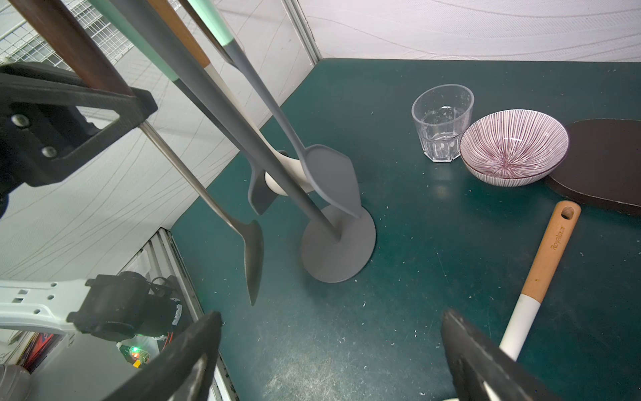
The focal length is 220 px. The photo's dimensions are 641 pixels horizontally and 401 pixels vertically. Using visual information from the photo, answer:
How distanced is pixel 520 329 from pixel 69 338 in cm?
94.1

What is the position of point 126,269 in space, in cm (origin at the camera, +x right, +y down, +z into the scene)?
(-56.8, 19.3, 63.1)

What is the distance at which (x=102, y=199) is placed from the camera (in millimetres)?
561

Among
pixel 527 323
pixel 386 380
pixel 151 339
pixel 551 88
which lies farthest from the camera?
pixel 151 339

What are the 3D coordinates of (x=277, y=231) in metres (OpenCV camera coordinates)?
(-0.105, 0.070, 0.468)

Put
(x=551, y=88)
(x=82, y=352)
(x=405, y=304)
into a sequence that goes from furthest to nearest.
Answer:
1. (x=82, y=352)
2. (x=551, y=88)
3. (x=405, y=304)

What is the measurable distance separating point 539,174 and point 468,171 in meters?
0.103

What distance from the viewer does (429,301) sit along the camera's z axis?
0.292m

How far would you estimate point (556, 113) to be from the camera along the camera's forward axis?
1.161 ft

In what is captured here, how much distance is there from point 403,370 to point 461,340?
9.29 inches

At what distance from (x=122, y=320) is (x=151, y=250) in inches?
12.59

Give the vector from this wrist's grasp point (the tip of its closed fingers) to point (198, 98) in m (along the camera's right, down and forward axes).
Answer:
(-0.112, -0.128, 0.097)

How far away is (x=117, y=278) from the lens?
365 millimetres

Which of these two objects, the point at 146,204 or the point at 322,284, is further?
the point at 146,204

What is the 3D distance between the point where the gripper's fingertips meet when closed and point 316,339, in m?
0.270

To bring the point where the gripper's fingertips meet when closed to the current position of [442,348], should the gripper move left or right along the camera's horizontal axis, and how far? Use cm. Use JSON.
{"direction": "right", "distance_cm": 13.1}

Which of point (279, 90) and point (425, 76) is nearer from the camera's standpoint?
point (425, 76)

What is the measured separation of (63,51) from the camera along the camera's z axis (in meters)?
0.144

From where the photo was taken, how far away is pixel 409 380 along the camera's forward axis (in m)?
0.258

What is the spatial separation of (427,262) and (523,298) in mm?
104

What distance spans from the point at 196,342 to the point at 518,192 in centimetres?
39.5

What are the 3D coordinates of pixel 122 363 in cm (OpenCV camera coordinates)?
(-41.7, 31.5, 45.3)

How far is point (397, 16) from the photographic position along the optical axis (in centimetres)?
55.0

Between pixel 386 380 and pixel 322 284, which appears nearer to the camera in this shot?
pixel 386 380

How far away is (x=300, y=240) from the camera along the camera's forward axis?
0.430m

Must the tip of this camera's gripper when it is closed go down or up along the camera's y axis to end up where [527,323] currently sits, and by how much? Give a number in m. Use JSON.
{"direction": "down", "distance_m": 0.073}

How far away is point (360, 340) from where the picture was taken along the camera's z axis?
0.986 feet
